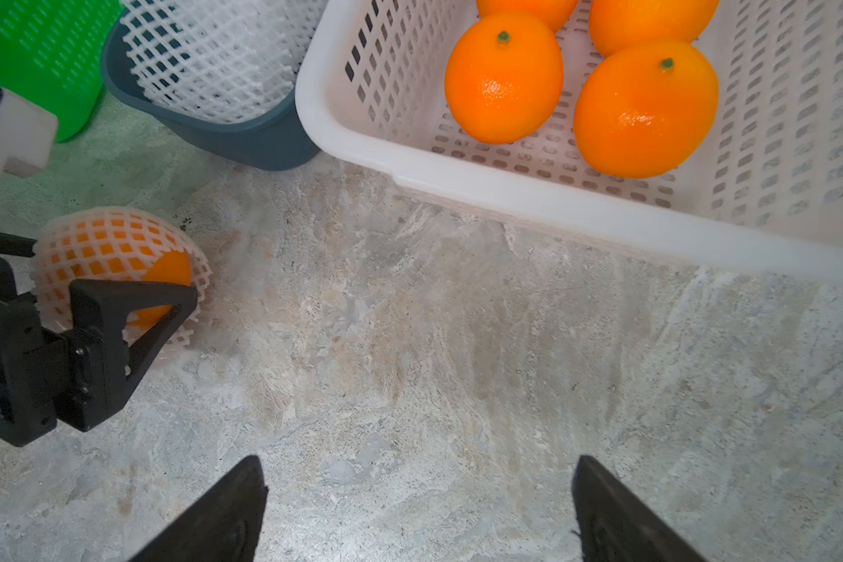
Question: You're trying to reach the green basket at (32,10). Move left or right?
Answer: left

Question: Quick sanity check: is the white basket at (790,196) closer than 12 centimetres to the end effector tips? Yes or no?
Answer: no

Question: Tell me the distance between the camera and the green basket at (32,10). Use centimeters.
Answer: 25.7

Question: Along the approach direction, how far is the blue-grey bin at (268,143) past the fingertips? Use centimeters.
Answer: 18.5

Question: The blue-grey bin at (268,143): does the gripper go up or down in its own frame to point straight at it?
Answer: up

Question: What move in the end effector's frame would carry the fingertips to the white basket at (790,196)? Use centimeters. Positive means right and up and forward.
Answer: [18.9, 4.5, 10.9]

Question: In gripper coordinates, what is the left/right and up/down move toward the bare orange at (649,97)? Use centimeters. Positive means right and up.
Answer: [13.1, 8.6]

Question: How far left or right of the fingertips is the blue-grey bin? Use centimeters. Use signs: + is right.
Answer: -10.2

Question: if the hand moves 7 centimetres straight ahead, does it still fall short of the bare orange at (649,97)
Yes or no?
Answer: yes

